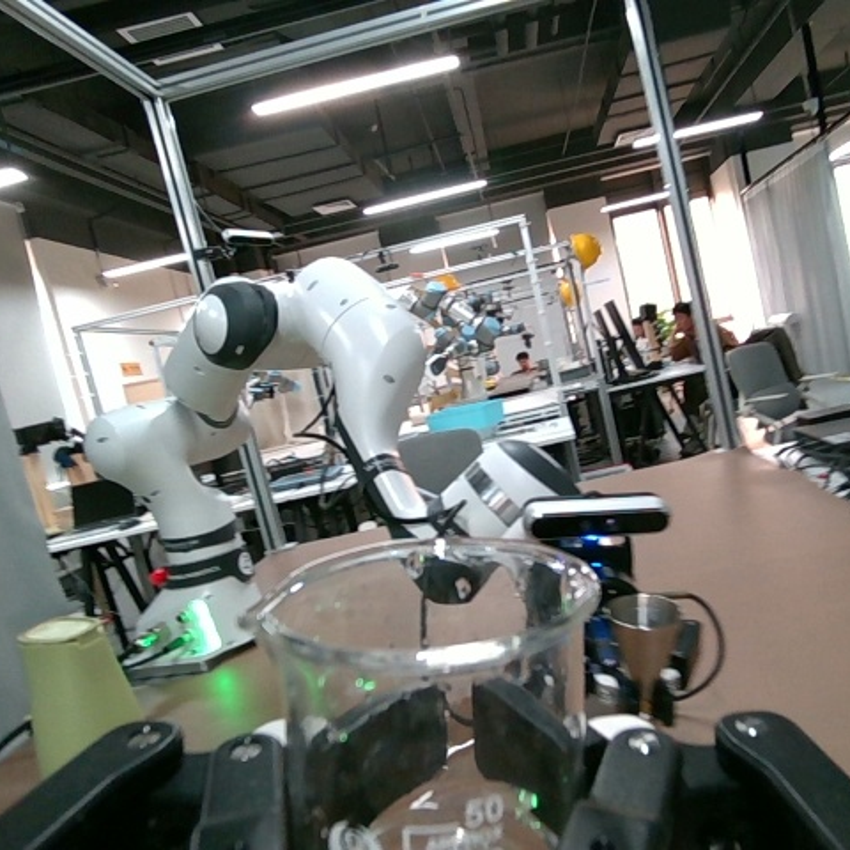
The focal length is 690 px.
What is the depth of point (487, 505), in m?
0.592
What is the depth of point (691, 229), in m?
1.579
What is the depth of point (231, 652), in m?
1.021
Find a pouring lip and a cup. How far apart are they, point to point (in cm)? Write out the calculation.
Pouring lip: pixel (482, 654), depth ≈ 9.5 cm
Cup: pixel (427, 656), depth ≈ 9.4 cm
Offset across the image ≈ 0.7 cm
Depth offset = 9.5 - 9.4 = 0.1 cm
Distance = √(offset across the image² + depth offset²) = √(0.7² + 0.1²) = 0.7 cm
